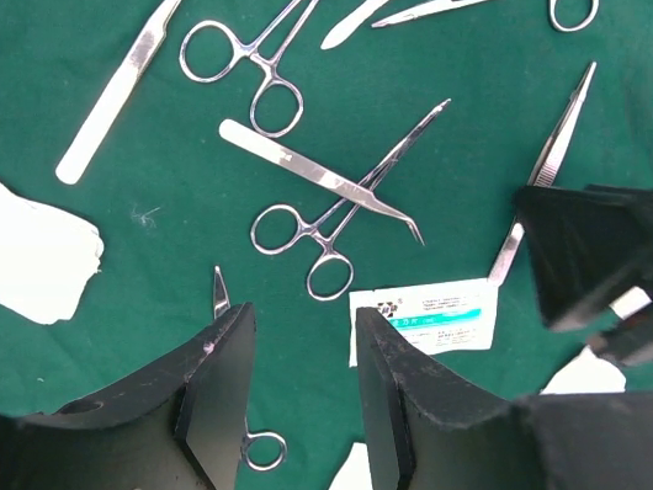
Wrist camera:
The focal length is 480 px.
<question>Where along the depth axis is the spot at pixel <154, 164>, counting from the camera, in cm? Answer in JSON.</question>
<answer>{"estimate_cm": 23.3}</answer>
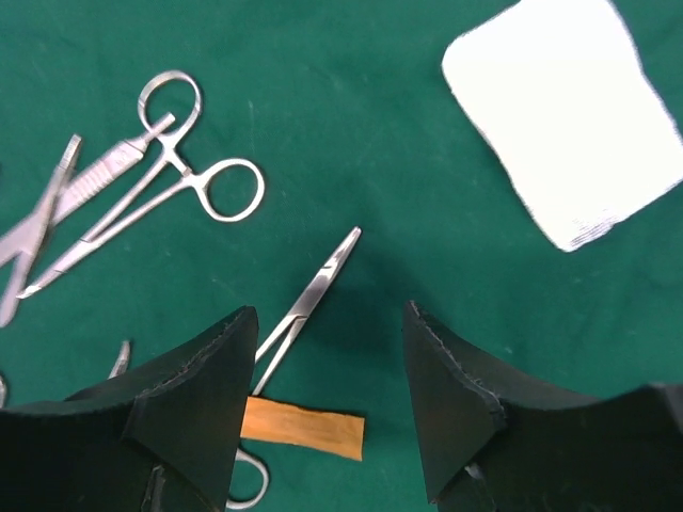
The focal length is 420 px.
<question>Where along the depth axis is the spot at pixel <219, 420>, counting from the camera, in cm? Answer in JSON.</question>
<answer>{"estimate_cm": 10.3}</answer>
